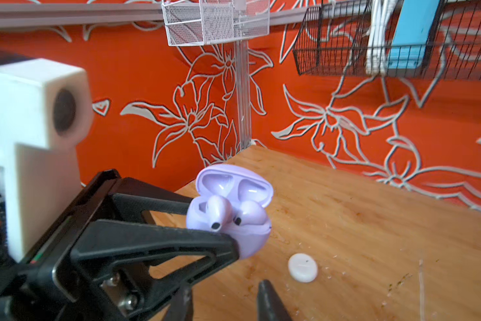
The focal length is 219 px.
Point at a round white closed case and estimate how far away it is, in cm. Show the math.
Pixel: (302, 267)
Opposite edges: (288, 267), (318, 267)
Apparent span = 318 - 288 = 30 px
True span ≈ 4.9 cm
Distance from the camera = focal length × true span / apparent span = 219 × 4.9 / 30 = 35.8 cm
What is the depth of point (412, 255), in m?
0.402
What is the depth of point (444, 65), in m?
0.449
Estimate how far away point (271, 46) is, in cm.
69.7
